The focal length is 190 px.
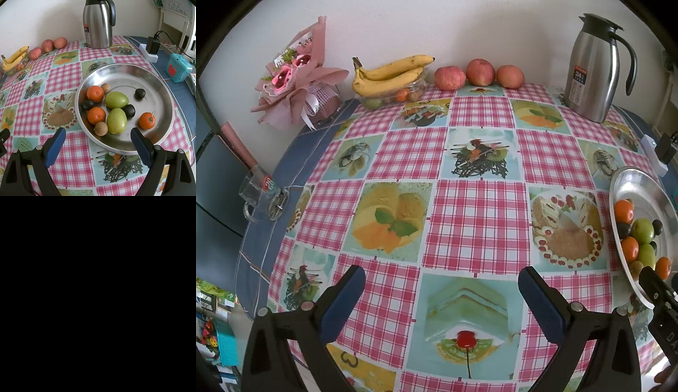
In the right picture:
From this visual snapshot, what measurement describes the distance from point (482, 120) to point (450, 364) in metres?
0.375

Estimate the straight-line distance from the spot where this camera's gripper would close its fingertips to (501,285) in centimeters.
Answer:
9.2

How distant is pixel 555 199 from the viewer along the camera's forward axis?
0.214 m

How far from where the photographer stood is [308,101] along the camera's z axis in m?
0.329

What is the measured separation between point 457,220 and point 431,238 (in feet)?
0.123

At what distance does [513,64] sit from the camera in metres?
0.351

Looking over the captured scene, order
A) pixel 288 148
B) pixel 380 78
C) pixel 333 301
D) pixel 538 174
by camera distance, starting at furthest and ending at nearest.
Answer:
pixel 288 148 > pixel 380 78 > pixel 538 174 > pixel 333 301

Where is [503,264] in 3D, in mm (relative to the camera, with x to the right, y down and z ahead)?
(69, 57, 190)

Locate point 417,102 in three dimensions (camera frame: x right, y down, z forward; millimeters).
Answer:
(-55, -263, 387)

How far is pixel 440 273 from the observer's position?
19.6cm

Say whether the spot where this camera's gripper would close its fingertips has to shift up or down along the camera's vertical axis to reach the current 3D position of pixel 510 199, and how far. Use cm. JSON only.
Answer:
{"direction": "up", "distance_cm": 5.1}

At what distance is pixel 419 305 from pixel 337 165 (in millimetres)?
303

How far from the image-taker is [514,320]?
0.157m

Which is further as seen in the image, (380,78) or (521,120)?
(380,78)

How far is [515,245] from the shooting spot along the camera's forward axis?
197mm

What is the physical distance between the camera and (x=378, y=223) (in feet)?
0.792

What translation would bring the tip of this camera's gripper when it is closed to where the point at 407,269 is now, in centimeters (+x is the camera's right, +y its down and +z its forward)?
(-3.7, 3.1, 7.4)

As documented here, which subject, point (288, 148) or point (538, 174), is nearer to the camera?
point (538, 174)

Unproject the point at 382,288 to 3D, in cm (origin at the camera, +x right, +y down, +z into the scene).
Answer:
(-6.7, 8.9, 19.6)

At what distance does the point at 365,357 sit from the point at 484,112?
439 mm

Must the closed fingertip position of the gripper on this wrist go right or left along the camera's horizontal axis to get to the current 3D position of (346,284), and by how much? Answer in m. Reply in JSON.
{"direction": "left", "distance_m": 0.047}

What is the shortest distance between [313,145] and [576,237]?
1.972ft

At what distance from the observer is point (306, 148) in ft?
1.318

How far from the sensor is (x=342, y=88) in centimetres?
46.3

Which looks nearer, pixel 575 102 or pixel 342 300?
pixel 342 300

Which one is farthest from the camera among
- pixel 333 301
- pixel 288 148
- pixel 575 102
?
pixel 288 148

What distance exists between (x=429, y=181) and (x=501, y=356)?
240 millimetres
